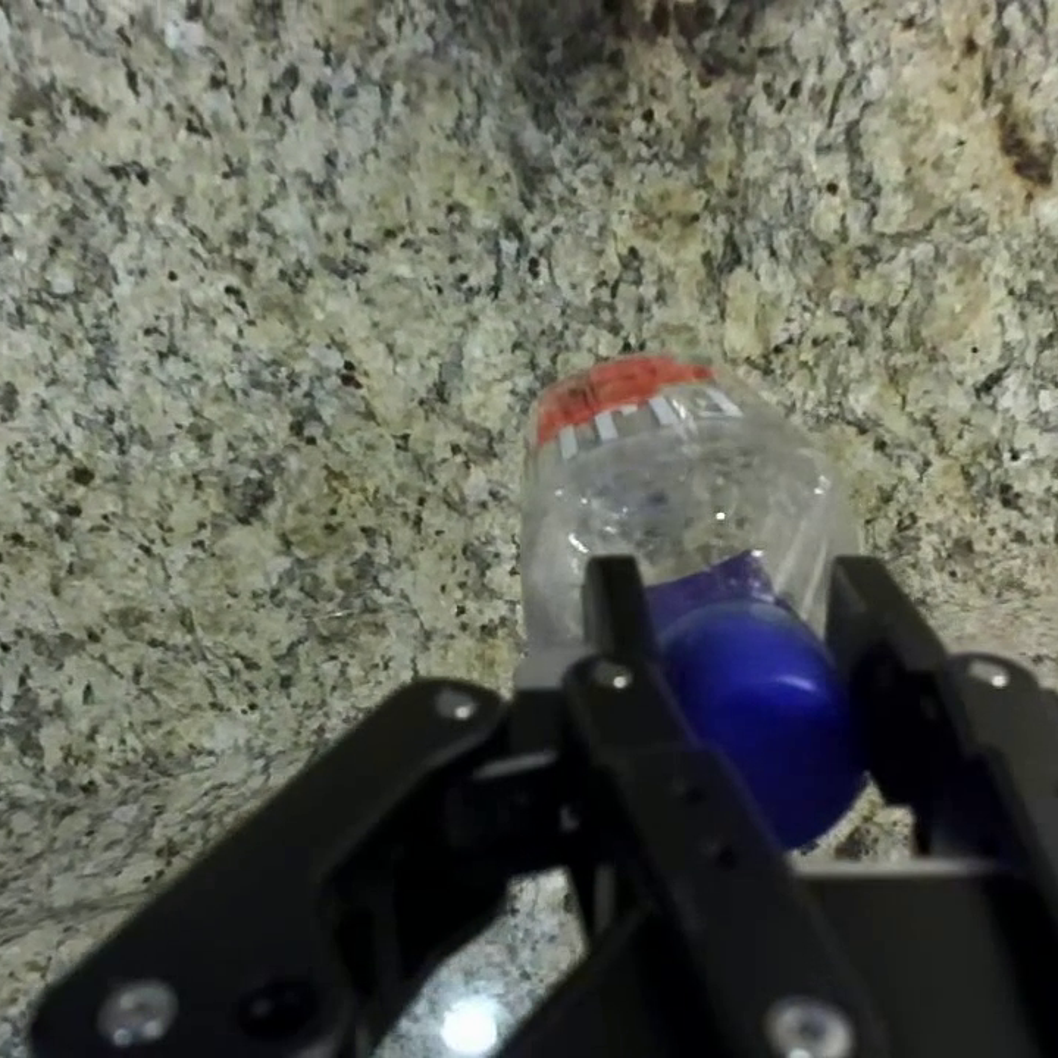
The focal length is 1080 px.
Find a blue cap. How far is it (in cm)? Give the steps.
Position in the image: (750, 670)
Endpoints: (698, 610), (850, 805)
Size in the image = √((850 - 698)² + (805 - 610)²) = 247 px
Real size ≈ 3.4 cm
Distance = focal length · real size / size in the image = 1080 · 3.4 / 247 = 14.9 cm
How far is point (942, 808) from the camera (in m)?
0.127
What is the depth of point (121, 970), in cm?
8.4
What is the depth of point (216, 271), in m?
0.368
